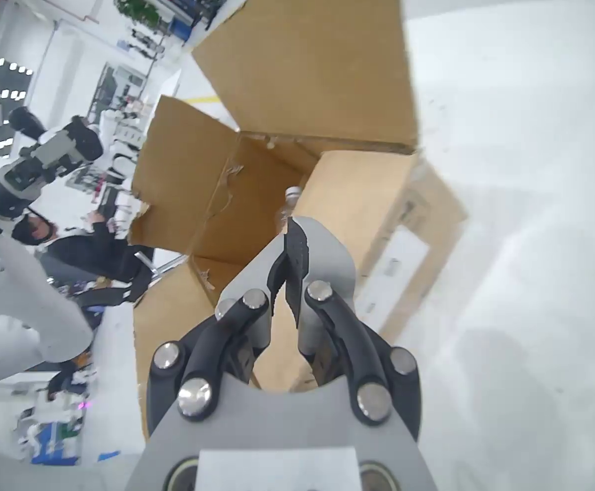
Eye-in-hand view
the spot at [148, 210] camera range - 34.3 centimeters.
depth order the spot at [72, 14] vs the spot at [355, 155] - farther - The spot at [72, 14].
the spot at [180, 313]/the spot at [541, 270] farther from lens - The spot at [180, 313].
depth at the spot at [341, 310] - 8.1 centimeters.
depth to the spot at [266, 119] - 27.3 centimeters.
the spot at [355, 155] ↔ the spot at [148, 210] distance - 30.9 centimeters.
